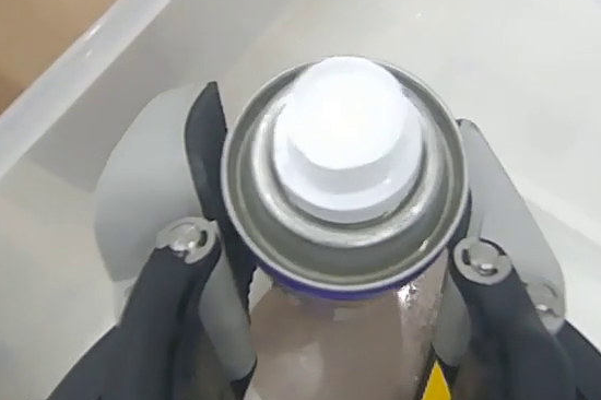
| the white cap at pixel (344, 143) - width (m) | 0.028 |
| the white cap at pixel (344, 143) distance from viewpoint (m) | 0.091 |
